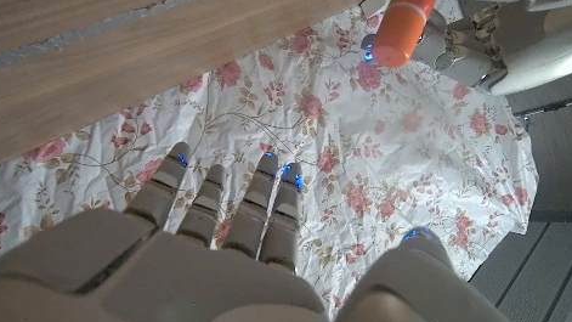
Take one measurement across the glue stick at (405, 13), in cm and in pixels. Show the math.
Real size: about 2.6 cm
Endpoints: (387, 6), (425, 22)
Size in pixels = sqrt((425 - 387)^2 + (22 - 6)^2) = 41 px
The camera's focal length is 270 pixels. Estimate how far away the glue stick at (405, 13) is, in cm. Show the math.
Distance from the camera = focal length * real size / size in pixels = 270 * 2.6 / 41 = 17.1 cm
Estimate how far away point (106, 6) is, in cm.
25.5
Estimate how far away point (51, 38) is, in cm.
25.3
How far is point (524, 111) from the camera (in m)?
1.58
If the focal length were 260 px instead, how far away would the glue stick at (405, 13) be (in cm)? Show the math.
Distance from the camera = focal length * real size / size in pixels = 260 * 2.6 / 41 = 16.5 cm
